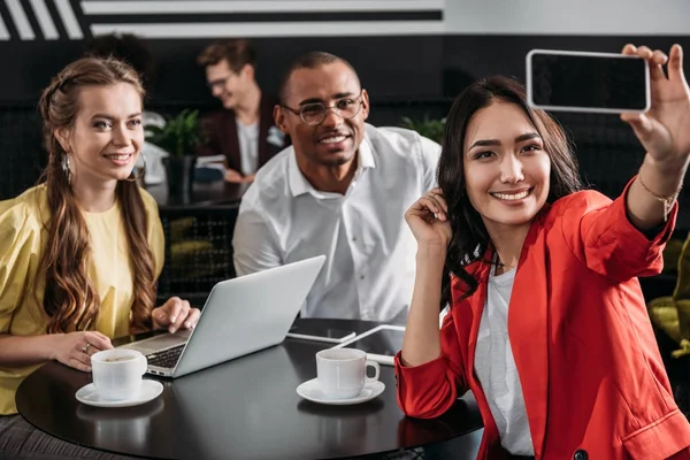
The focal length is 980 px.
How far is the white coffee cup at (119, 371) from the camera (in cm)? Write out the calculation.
Opposite edges: (91, 367), (147, 367)
Real size ≈ 10.7 cm
Size in pixels = 147 - 91 = 56 px
Depth = focal length × real size / size in pixels = 980 × 10.7 / 56 = 187.2 cm
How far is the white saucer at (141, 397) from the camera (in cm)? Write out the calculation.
Opposite edges: (75, 397), (163, 390)
Real size ≈ 17.2 cm
Size in pixels = √((163 - 75)² + (397 - 390)²) = 88 px
Depth = focal length × real size / size in pixels = 980 × 17.2 / 88 = 191.5 cm
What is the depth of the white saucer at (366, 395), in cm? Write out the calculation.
Opposite edges: (296, 389), (383, 392)
Real size ≈ 17.1 cm
Size in pixels = √((383 - 296)² + (392 - 389)²) = 87 px
Depth = focal length × real size / size in pixels = 980 × 17.1 / 87 = 192.6 cm
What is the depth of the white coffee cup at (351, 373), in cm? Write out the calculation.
Opposite edges: (316, 373), (379, 373)
Real size ≈ 12.1 cm
Size in pixels = 379 - 316 = 63 px
Depth = focal length × real size / size in pixels = 980 × 12.1 / 63 = 188.2 cm
